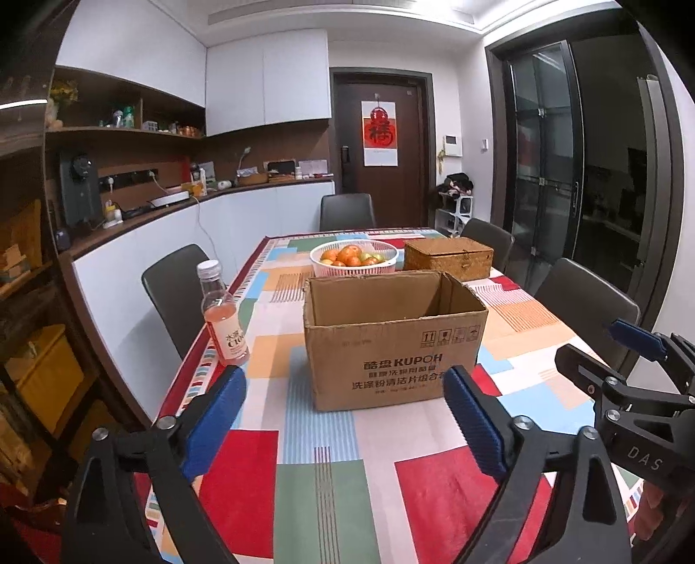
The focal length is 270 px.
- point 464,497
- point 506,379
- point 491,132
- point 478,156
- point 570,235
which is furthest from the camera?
point 478,156

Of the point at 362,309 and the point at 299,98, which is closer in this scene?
the point at 362,309

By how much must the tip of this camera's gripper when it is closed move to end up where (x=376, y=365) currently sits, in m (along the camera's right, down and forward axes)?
(0.041, 0.054, 0.194)

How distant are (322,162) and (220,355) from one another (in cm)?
209.0

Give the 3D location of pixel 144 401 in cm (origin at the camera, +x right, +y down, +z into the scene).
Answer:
(-84.1, 44.7, 82.3)

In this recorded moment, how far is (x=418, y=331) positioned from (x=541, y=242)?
1.790m

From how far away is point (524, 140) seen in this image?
4.525 feet

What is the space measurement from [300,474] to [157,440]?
0.275 metres

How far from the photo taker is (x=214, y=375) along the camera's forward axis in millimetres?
435

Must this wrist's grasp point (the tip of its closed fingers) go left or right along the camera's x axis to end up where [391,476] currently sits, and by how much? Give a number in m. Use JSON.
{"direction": "right", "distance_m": 0.057}

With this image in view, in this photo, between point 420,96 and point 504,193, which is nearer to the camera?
point 504,193

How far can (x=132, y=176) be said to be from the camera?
3.885ft

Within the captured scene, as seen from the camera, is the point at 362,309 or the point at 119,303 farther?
the point at 119,303

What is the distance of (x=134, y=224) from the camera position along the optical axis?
2.778 ft

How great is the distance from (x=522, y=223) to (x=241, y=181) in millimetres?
2281

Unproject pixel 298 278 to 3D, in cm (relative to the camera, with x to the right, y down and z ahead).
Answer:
(-14.2, -5.1, 81.1)

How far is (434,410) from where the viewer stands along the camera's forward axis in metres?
0.354

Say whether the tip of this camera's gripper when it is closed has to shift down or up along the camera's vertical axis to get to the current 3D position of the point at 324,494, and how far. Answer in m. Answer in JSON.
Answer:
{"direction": "down", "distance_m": 0.199}

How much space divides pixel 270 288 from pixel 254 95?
1.814 metres

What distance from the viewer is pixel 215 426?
8.2 cm

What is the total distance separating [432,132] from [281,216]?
1.614 m

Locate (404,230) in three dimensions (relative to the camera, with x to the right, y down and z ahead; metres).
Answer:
(0.307, -0.333, 1.316)

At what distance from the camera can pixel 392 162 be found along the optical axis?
7.785 feet

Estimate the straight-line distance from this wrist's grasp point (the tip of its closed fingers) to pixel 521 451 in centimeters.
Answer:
9.2

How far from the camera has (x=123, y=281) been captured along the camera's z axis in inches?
30.81

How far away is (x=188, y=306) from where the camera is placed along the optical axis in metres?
0.829

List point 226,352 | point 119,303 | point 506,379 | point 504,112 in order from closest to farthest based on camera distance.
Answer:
point 506,379 < point 226,352 < point 119,303 < point 504,112
